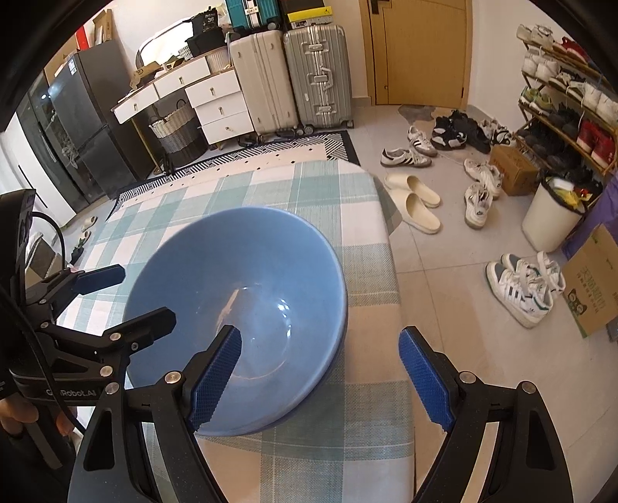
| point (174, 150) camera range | 168.4 cm |
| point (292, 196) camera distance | 40.9 cm |
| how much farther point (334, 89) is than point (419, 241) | 42.1 cm |
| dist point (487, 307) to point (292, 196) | 82.6 cm |
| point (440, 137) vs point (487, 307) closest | Point (487, 307) |
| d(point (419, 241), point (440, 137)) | 103.2 cm |
